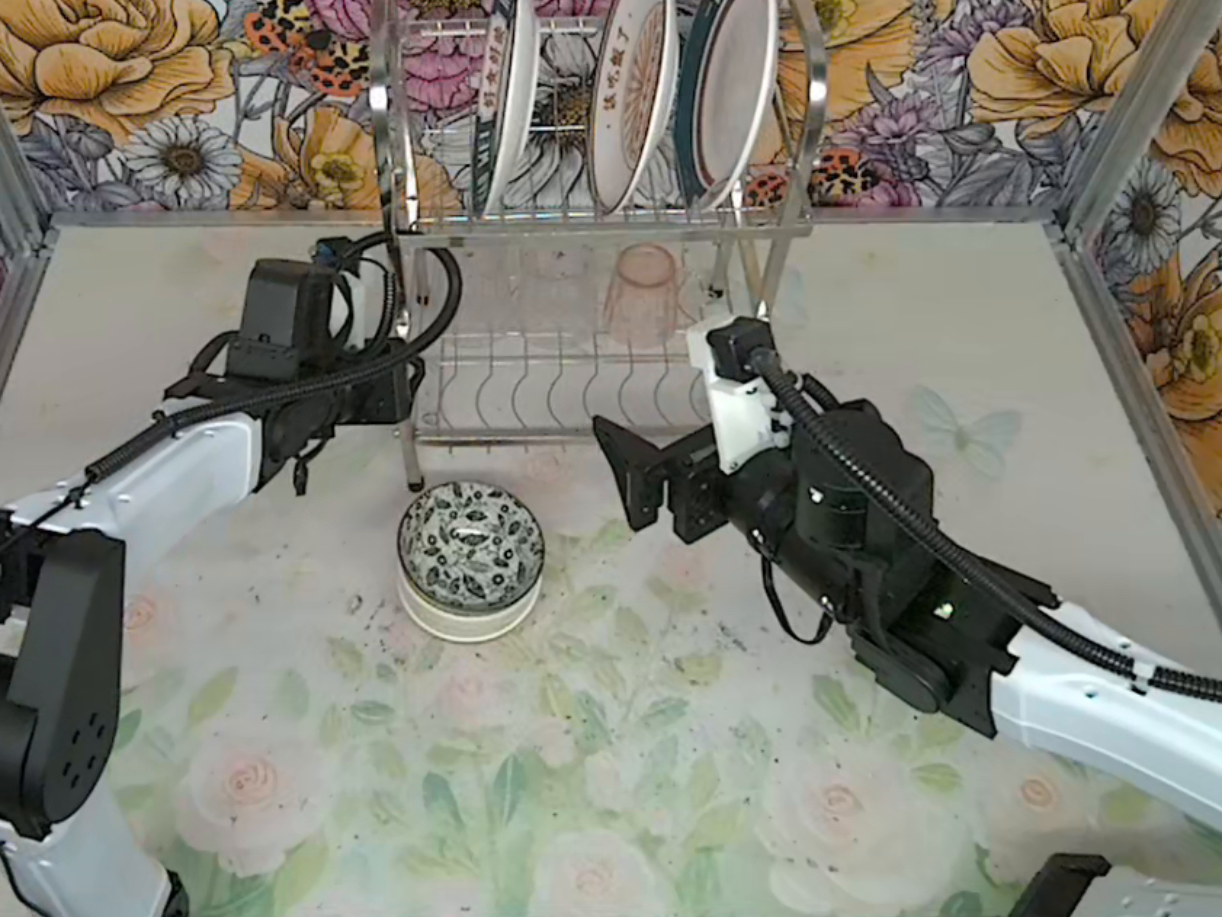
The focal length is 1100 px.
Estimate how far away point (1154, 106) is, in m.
1.150
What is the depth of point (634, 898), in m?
0.804
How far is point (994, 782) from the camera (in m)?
0.848
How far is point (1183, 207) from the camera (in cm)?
111.6
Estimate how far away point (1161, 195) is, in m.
1.152
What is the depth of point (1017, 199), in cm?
129.8
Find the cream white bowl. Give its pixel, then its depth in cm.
(496, 622), 85.4 cm
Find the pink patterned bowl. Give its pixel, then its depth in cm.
(467, 544), 92.4 cm
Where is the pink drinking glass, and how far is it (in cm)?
(640, 297), 102.6 cm
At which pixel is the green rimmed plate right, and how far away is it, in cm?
(733, 64), 90.6 cm
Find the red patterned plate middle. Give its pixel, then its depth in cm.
(624, 66), 90.2 cm
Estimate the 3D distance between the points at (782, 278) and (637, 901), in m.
0.491
